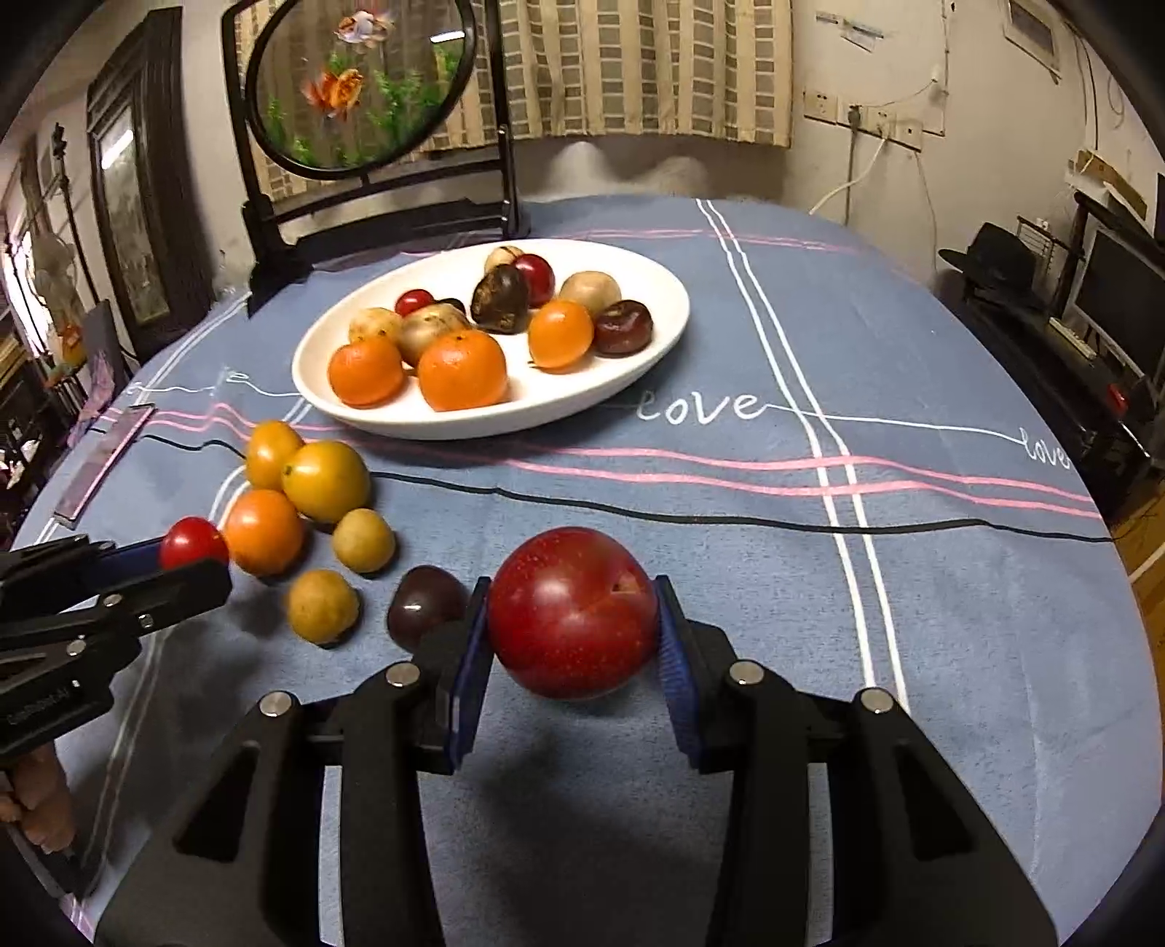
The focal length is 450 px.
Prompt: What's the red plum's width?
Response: 3.8 cm

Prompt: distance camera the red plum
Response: 8.8 cm

